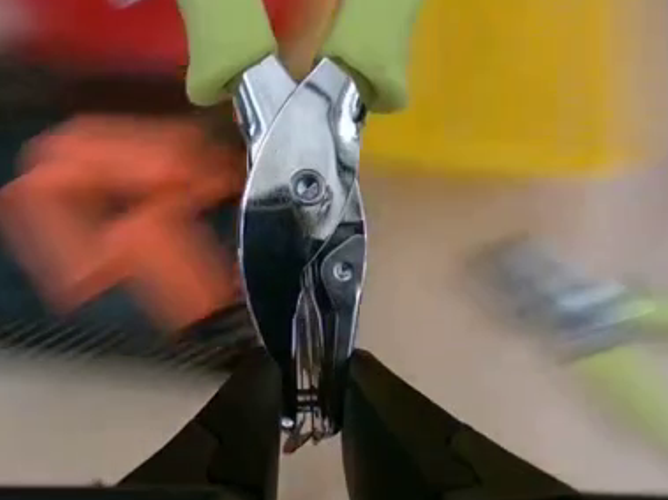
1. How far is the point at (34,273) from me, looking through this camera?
230 millimeters
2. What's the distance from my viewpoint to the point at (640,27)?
313 millimeters
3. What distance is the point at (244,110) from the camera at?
114 millimeters
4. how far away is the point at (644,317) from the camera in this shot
292 millimeters
